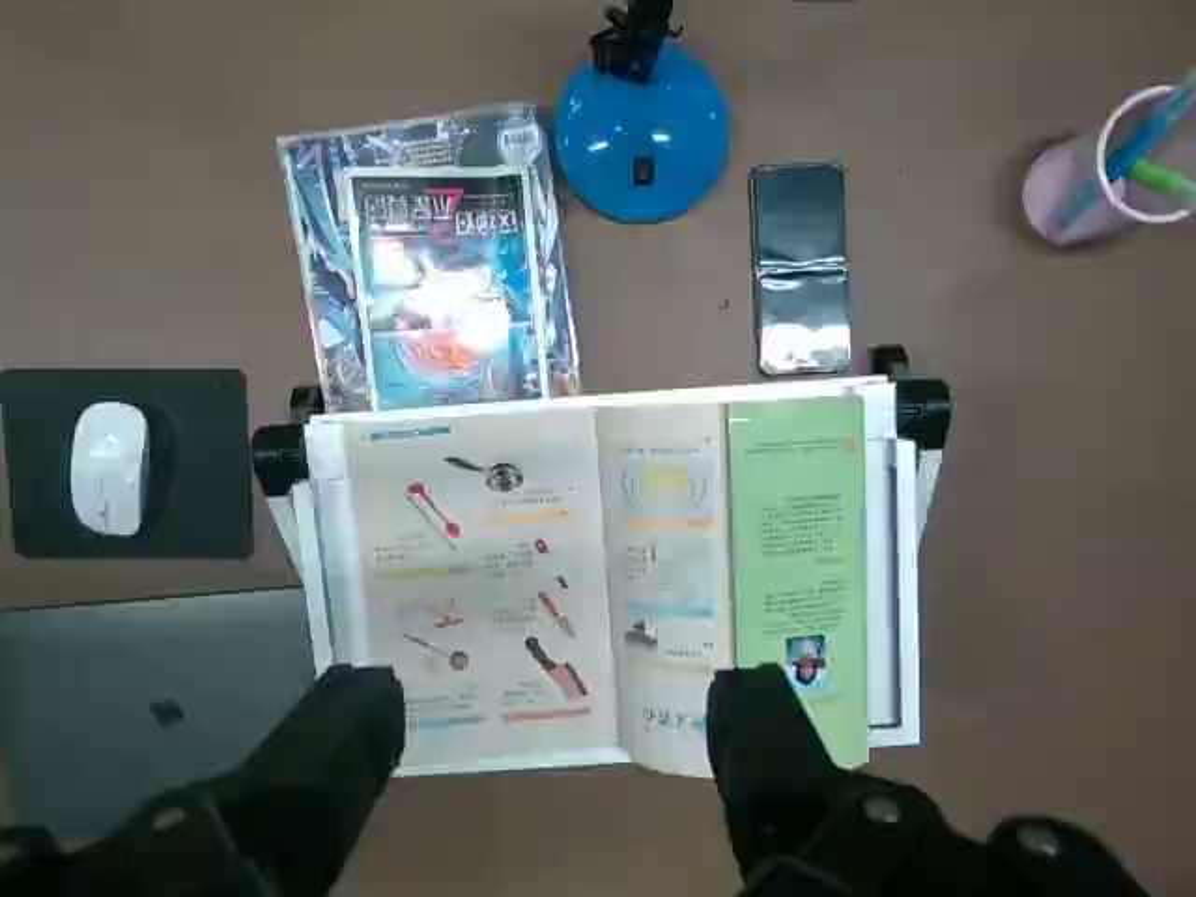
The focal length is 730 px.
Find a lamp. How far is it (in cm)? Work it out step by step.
Location: (641, 129)
Opposite edges: (555, 112), (729, 112)
Size in the image = 729 − 555 = 174 px
Real size ≈ 13.7 cm
Depth = focal length × real size / size in the image = 730 × 13.7 / 174 = 57.5 cm
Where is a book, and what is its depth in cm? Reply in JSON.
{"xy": [668, 561], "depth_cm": 45.6}
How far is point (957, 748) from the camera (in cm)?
63.6
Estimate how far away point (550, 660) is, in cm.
49.7
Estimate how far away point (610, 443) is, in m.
0.469
